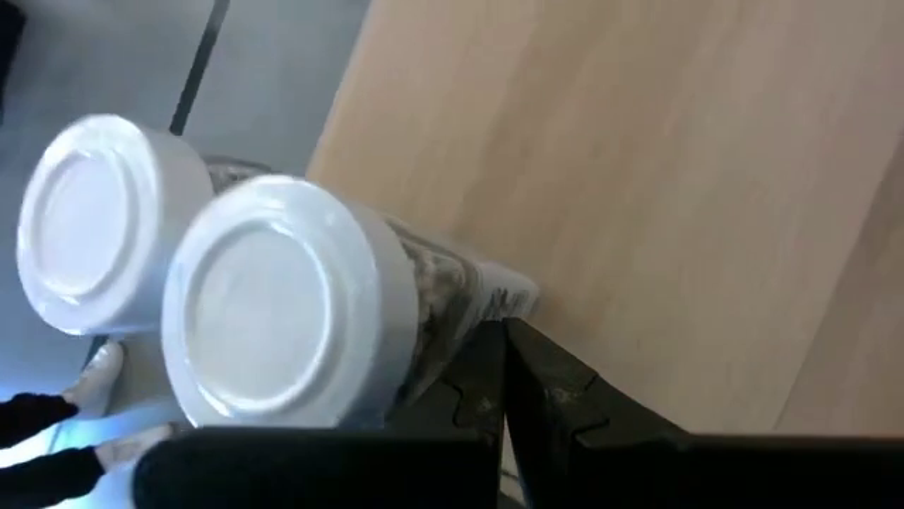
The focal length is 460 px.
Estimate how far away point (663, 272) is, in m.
0.147
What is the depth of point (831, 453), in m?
0.034
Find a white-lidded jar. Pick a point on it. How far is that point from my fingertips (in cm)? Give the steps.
Where the fingertips would meet: at (497, 338), depth ≈ 11.0 cm
White-lidded jar: at (120, 185), depth ≈ 8.3 cm
Forward = object depth − fingertip depth = 8.3 − 11.0 = -2.7 cm
Right of the fingertips ≈ -7.1 cm
Down from the fingertips ≈ -3.2 cm
Straight-line distance = √(forward² + right² + down²) = √((-2.7)² + (-7.1)² + (-3.2)²) = 8.2 cm
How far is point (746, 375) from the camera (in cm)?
13.6
